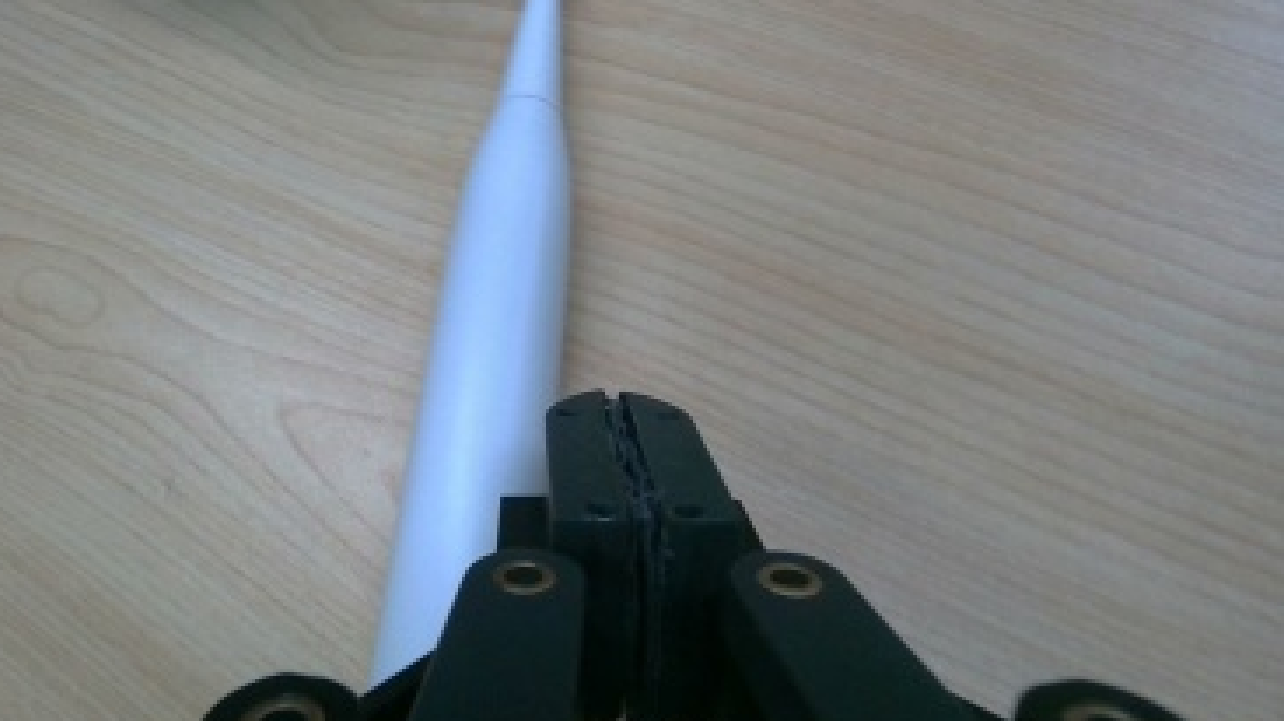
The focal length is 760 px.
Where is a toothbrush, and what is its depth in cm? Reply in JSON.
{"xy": [491, 390], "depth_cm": 13.4}
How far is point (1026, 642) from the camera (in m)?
0.124
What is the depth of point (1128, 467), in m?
0.136
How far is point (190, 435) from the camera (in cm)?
15.3
